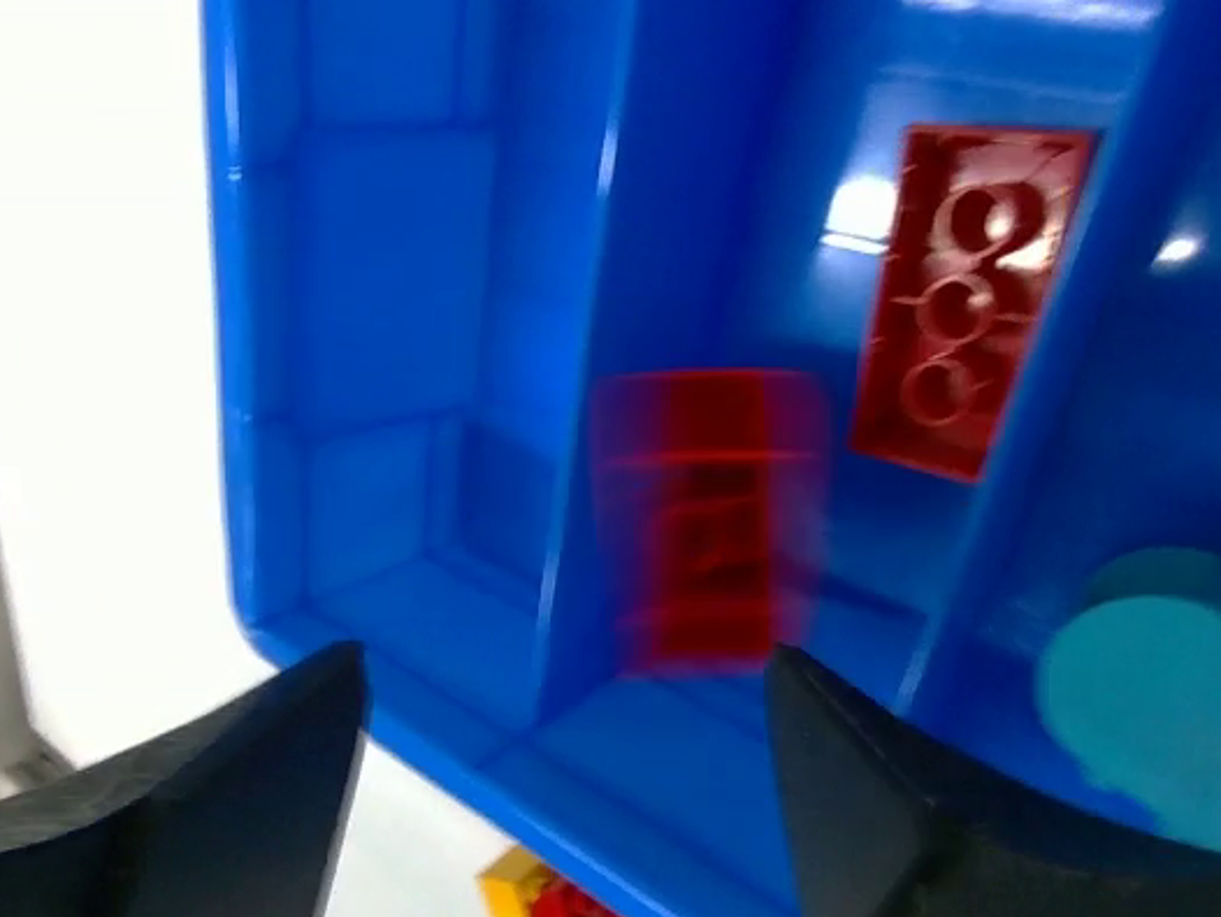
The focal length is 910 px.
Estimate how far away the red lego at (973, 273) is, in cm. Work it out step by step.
Physical size ~ 6.5 cm
Edge pixels: (935, 473), (1001, 128)
Apparent size = sqrt((1001 - 935)**2 + (473 - 128)**2) = 351 px
Depth = focal length * physical size / apparent size = 910 * 6.5 / 351 = 16.9 cm
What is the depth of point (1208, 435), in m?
0.17
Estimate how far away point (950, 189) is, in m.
0.18
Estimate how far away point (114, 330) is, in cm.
40.6
